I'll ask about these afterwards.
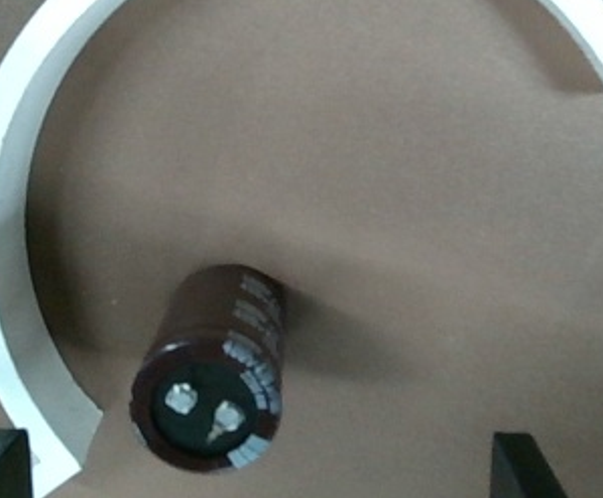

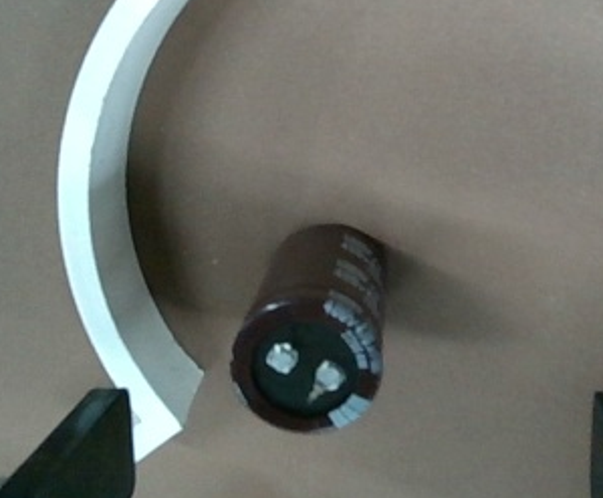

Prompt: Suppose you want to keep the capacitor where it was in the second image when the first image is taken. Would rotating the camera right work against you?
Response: yes

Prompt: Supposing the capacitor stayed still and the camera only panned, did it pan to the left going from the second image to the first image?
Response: no

